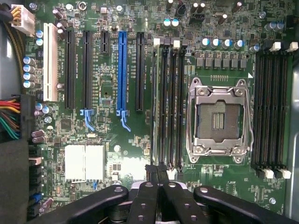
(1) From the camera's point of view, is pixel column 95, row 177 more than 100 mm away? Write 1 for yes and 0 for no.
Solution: 1
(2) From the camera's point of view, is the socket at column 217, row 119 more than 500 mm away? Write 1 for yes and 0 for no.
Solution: 0
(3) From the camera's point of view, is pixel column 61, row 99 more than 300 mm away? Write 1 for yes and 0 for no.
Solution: 0
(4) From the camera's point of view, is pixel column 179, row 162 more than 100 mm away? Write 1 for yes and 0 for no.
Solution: 1
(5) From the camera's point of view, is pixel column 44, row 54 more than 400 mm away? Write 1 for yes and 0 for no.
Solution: 0
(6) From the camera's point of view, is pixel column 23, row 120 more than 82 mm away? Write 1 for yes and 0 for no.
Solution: 1
